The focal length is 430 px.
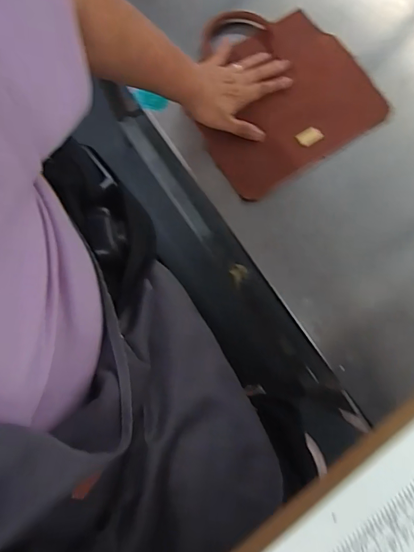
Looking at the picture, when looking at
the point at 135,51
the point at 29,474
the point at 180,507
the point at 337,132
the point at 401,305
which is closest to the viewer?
the point at 29,474

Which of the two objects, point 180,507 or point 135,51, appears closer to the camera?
point 135,51

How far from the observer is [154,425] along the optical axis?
0.425 meters

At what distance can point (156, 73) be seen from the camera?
43.8 cm

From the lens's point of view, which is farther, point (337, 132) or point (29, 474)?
point (337, 132)

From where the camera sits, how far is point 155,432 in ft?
1.390

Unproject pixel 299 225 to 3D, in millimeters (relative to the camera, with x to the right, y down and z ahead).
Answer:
(124, -68, 570)

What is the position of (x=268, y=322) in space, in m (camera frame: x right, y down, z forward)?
(0.136, 0.103, 0.950)

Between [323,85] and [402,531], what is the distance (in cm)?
55.7

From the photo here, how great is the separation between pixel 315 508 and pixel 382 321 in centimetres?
33.0

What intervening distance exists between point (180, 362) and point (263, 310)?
0.525 m

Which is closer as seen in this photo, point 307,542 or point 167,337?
point 307,542

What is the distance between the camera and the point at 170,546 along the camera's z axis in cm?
44.7

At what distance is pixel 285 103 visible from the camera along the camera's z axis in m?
0.601

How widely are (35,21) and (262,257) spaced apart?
15.91 inches

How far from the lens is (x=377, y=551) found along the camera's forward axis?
10.46 inches

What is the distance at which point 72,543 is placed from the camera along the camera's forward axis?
0.480m

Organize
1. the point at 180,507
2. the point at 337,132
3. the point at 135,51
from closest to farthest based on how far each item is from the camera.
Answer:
the point at 135,51
the point at 180,507
the point at 337,132

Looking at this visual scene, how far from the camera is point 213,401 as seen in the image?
0.449 metres

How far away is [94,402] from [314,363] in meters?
0.647

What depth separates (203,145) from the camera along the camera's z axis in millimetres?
601

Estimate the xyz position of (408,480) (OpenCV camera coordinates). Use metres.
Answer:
(0.126, 0.128, 0.273)

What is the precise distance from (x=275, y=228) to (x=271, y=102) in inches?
7.25
